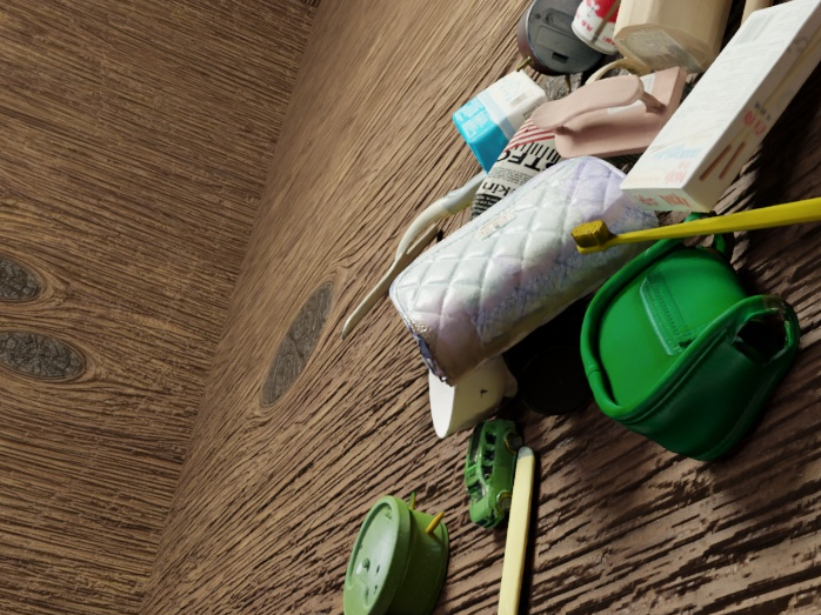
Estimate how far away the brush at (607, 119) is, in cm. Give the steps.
Edge pixels: (528, 121), (682, 98)
Actual size across the line of sight ≈ 12.0 cm
Apparent size = √((682 - 528)² + (121 - 98)²) = 156 px
Focal length ≈ 1080 px
Depth = focal length · actual size / apparent size = 1080 · 12.0 / 156 = 83.1 cm
